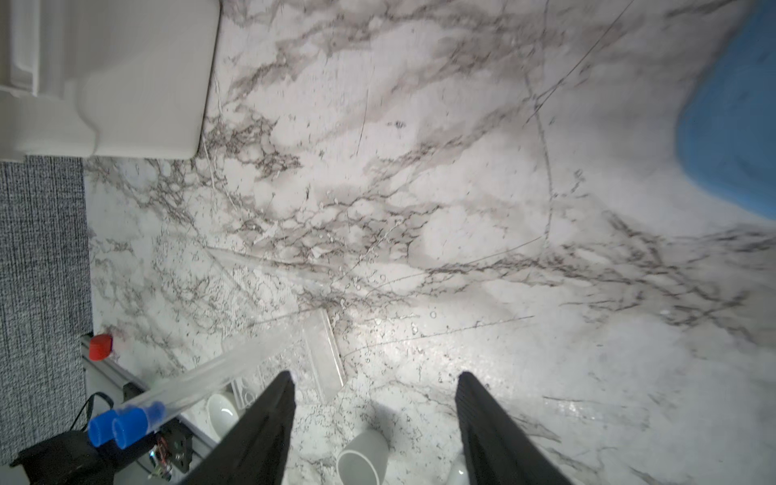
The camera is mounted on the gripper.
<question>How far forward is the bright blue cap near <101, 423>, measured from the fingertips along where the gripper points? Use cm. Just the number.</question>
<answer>3.6</answer>
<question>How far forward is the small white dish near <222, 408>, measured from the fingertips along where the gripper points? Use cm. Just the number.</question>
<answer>16.3</answer>
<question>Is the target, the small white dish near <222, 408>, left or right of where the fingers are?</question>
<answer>left</answer>
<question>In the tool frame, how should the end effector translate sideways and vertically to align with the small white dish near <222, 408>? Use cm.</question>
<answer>20.0 to the left, then 26.8 down</answer>
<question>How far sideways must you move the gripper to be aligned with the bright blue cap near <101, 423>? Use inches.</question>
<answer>6.4 to the left</answer>
